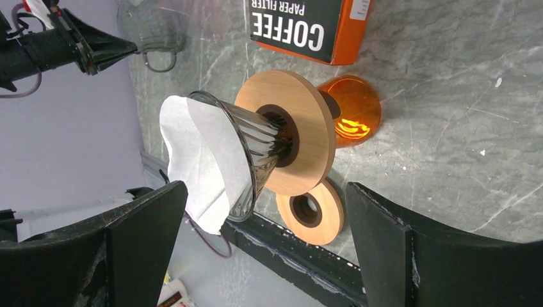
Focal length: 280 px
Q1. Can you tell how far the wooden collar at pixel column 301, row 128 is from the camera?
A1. 0.236 metres.

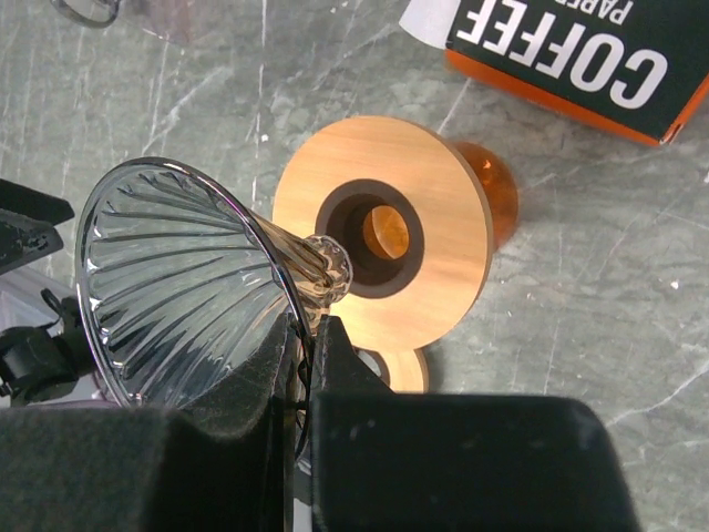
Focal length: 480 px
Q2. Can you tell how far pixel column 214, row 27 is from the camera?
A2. 0.434 metres.

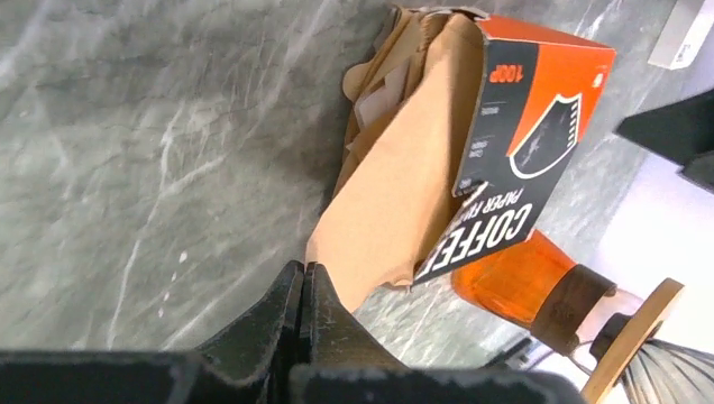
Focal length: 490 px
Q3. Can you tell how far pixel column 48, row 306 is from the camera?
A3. 0.175 metres.

